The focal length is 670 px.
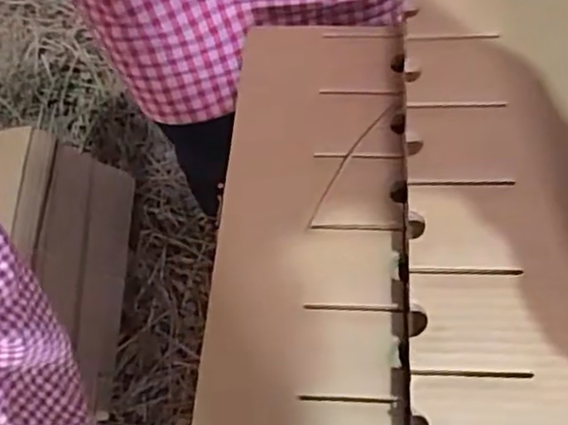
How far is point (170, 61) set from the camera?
647 millimetres

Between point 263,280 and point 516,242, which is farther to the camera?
point 263,280

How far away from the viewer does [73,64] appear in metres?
1.342

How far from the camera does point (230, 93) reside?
69.7 cm

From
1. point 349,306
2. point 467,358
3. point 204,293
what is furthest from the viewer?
point 204,293

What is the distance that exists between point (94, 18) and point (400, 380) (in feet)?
1.380

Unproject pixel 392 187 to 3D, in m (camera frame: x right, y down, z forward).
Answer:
(0.079, -0.018, 0.479)

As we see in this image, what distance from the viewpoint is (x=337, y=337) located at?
1.405 feet

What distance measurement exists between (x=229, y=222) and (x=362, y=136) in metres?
0.118

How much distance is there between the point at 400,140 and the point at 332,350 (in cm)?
16.9

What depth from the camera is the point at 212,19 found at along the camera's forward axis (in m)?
0.639

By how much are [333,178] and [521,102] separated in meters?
0.141

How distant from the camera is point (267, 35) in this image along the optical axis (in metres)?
0.549

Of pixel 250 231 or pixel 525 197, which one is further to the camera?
pixel 250 231

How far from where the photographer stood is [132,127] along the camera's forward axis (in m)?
1.332

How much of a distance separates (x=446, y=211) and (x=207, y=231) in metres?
0.813

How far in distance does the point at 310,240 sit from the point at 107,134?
948 millimetres

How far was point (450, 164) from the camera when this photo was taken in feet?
1.360

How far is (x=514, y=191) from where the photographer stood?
0.400 m

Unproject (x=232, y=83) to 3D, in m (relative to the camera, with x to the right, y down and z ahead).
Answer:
(-0.053, -0.133, 0.691)

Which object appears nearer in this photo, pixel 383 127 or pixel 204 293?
pixel 383 127

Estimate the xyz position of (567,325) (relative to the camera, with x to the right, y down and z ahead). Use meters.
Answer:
(0.156, 0.062, 0.355)

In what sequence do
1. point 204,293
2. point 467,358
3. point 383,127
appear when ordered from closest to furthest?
point 467,358, point 383,127, point 204,293
